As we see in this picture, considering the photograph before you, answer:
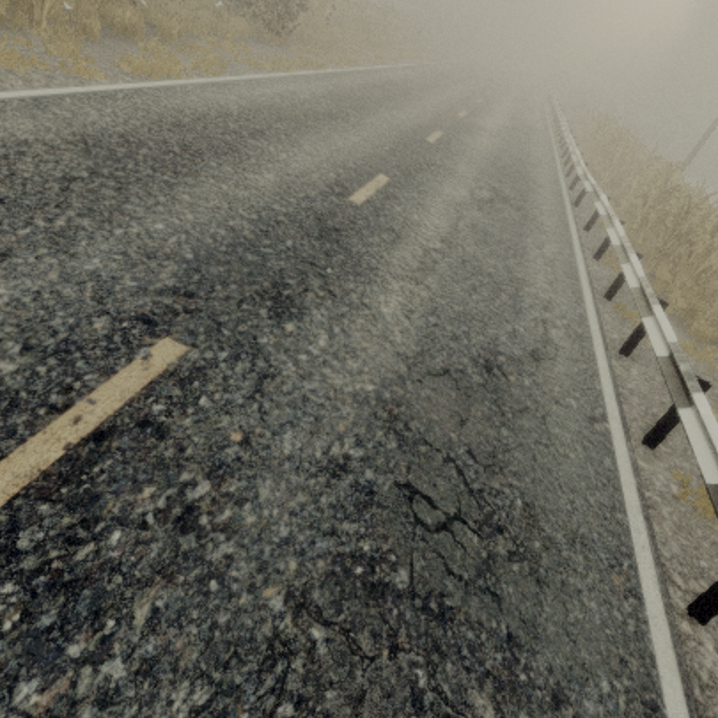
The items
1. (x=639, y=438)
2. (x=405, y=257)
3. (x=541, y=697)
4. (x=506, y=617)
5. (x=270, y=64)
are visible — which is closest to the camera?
(x=541, y=697)

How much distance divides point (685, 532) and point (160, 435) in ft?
14.4

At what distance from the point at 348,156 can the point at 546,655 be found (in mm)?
7451

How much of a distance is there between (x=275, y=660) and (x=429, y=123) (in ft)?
45.0

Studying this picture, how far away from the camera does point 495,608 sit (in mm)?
3304

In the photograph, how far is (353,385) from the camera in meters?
4.27

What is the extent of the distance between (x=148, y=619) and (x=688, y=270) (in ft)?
35.5

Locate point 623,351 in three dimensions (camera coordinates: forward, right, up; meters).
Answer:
(7.48, 3.55, 0.13)

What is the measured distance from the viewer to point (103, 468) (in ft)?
9.67

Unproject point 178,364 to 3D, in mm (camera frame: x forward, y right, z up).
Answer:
(3701, -1143, -11)

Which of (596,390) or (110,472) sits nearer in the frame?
(110,472)

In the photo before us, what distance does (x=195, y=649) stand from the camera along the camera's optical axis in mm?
2508

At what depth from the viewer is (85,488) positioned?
2.83m

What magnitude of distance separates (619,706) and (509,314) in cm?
412

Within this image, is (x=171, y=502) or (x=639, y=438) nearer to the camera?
(x=171, y=502)

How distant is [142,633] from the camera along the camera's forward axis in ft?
8.11

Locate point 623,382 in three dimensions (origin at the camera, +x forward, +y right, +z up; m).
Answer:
(6.81, 3.22, -0.25)

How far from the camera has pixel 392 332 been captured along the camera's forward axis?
200 inches

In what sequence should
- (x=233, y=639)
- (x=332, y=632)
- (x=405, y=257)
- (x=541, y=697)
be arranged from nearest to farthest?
(x=233, y=639)
(x=332, y=632)
(x=541, y=697)
(x=405, y=257)

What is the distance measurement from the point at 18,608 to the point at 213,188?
4.52m

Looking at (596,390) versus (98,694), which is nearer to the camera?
(98,694)

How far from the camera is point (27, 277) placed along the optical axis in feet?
12.4

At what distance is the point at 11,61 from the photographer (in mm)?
6870
